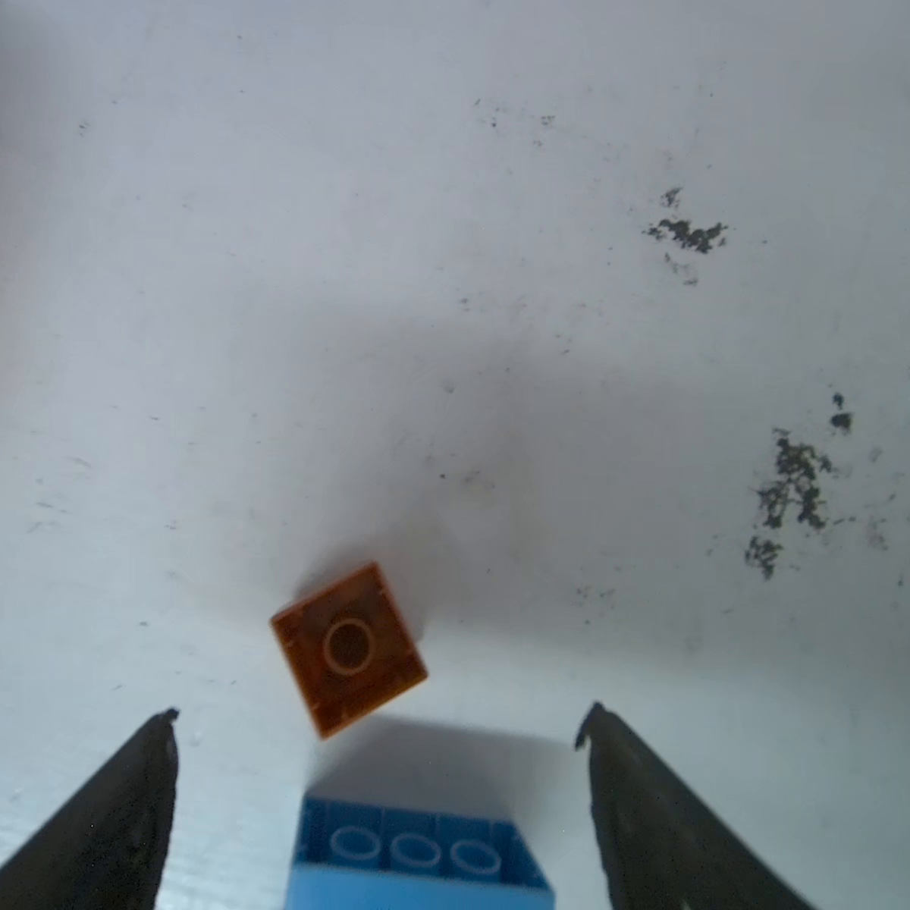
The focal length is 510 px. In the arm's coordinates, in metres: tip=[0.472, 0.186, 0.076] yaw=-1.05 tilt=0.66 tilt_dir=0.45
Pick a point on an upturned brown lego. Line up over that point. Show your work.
Upturned brown lego: at (348, 646)
Where the gripper would land: (378, 687)
Offset right in the image: about -0.008 m
Offset up in the image: about 0.009 m
Image right, in the arm's axes = (cos(yaw), sin(yaw)) = (cos(-1.05), sin(-1.05)) = (0.498, -0.867)
Image up, in the arm's axes = (-sin(yaw), cos(yaw)) = (0.867, 0.498)
Move = offset right * image right + offset up * image up = -0.008 * (0.498, -0.867) + 0.009 * (0.867, 0.498) = (0.004, 0.011) m
New position = tip + move = (0.472, 0.186) + (0.004, 0.011) = (0.476, 0.197) m
Distance to move = sqrt(0.004^2 + 0.011^2) = 0.012 m
Lined up to begin with (within 0.02 m)? 0.012 < 0.02, so yes
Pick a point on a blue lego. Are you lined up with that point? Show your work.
Blue lego: at (416, 858)
Where the gripper would land: (378, 687)
Offset right in the image: about 0.011 m
Offset up in the image: about -0.045 m
Image right, in the arm's axes = (cos(yaw), sin(yaw)) = (cos(-1.05), sin(-1.05)) = (0.498, -0.867)
Image up, in the arm's axes = (-sin(yaw), cos(yaw)) = (0.867, 0.498)
Move = offset right * image right + offset up * image up = 0.011 * (0.498, -0.867) + (-0.045) * (0.867, 0.498) = (-0.034, -0.032) m
New position = tip + move = (0.472, 0.186) + (-0.034, -0.032) = (0.438, 0.154) m
Distance to move = sqrt((-0.034)^2 + (-0.032)^2) = 0.047 m
Lined up (within 0.02 m)? 0.047 >= 0.02, so no
